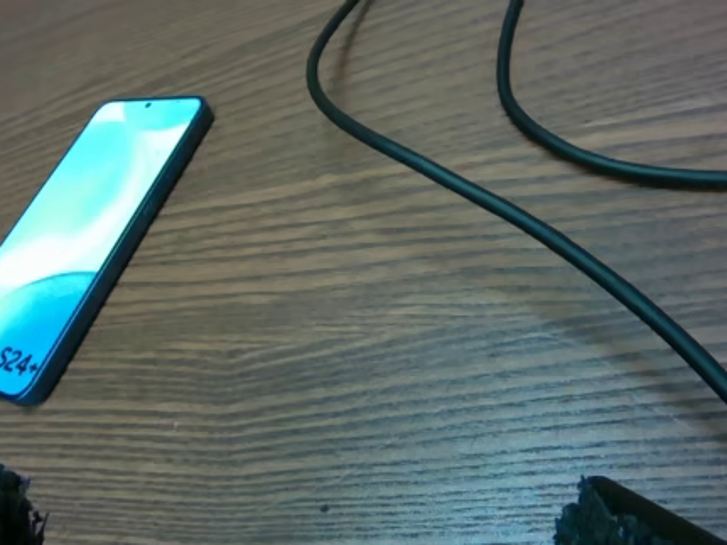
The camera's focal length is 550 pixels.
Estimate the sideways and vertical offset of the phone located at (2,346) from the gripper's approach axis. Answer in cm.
12.3 centimeters left, 3.5 centimeters down
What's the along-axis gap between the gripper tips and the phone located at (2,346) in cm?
approx. 11.6 centimeters
